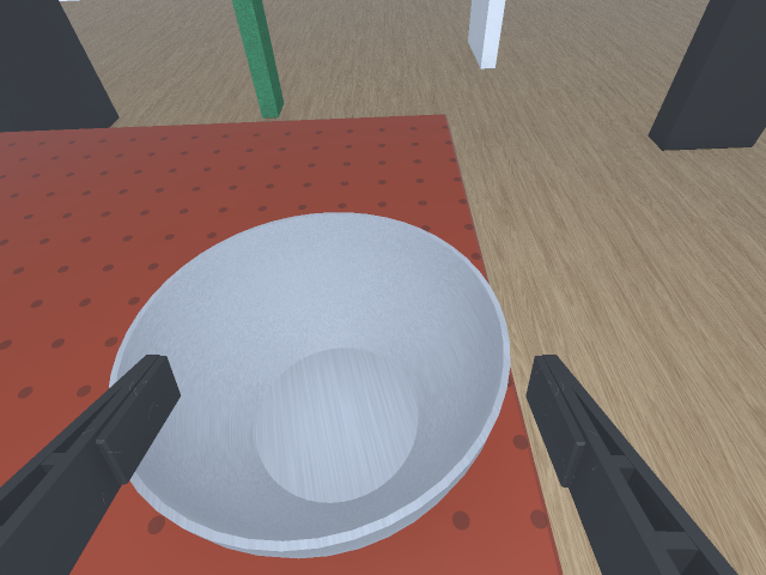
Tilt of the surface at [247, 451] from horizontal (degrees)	52
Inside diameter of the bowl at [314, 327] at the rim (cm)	10.7
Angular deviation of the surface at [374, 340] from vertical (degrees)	38
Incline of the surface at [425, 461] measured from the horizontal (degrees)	56
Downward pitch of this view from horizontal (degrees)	47
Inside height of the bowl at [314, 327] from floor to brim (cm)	5.6
